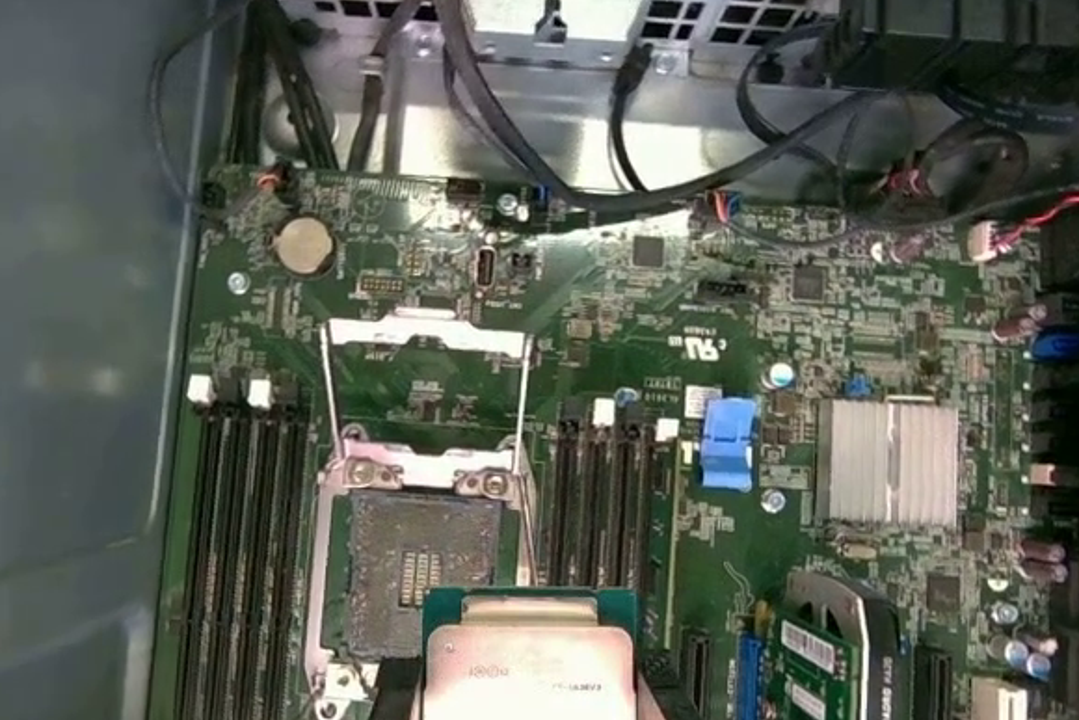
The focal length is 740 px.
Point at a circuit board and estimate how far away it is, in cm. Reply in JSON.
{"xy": [652, 317], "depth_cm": 26.4}
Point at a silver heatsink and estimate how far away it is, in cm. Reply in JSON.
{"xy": [888, 466], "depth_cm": 24.8}
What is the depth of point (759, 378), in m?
0.26
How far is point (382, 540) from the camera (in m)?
0.25
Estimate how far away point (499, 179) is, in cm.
28.2
